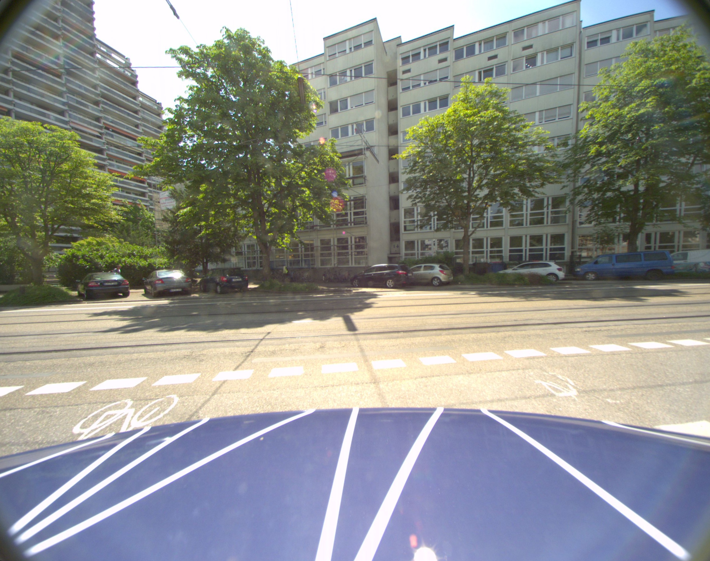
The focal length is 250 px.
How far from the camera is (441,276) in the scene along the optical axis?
50.3 ft

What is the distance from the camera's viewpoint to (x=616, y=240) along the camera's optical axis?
2657 cm

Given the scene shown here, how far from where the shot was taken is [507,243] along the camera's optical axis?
87.5 feet

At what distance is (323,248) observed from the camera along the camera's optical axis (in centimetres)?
2559

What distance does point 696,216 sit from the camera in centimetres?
2141

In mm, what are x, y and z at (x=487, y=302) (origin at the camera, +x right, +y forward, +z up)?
(4948, 9427, -715)

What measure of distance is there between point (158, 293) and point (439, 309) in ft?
45.3

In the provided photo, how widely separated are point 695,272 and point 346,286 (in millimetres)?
24743

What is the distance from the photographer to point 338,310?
27.8ft

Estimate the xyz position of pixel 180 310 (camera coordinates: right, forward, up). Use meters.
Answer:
(-6.81, 9.67, -1.05)

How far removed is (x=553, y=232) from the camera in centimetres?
2522

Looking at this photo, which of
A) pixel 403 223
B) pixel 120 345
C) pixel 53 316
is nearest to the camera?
pixel 120 345

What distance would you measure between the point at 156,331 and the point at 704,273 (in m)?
30.0

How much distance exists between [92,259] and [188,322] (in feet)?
63.3

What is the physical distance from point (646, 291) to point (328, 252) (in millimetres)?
21015

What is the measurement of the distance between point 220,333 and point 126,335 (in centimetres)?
236

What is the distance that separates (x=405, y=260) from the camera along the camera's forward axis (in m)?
27.2

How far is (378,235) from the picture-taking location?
25.4 metres

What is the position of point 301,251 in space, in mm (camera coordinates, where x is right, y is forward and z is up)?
(-5676, 25713, 3259)

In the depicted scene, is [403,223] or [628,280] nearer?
[628,280]

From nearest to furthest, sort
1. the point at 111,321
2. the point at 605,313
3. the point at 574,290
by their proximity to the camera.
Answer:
the point at 605,313
the point at 111,321
the point at 574,290

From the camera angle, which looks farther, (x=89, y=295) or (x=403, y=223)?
(x=403, y=223)
